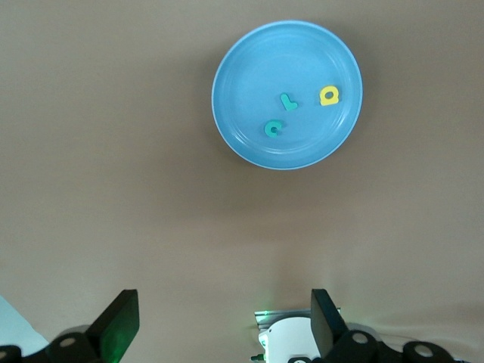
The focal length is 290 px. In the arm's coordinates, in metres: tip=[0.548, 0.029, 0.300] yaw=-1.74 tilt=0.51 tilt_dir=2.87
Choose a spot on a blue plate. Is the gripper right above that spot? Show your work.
Blue plate: pixel (288, 88)
Spot straight below the gripper: (247, 110)
Gap right in the picture: about 0.055 m
Gap up in the picture: about 0.029 m
Picture right, in the arm's axes = (cos(yaw), sin(yaw)) = (cos(-1.74), sin(-1.74)) = (-0.168, -0.986)
Picture up, in the arm's axes = (-sin(yaw), cos(yaw)) = (0.986, -0.168)
Move = gap right * picture right + gap up * picture up = 0.055 * (-0.168, -0.986) + 0.029 * (0.986, -0.168) = (0.019, -0.059) m
New position = tip + move = (0.548, 0.029) + (0.019, -0.059) = (0.567, -0.030) m
Length of the move = sqrt(0.019^2 + (-0.059)^2) = 0.062 m
Lined up (within 0.02 m)? 0.062 >= 0.02, so no
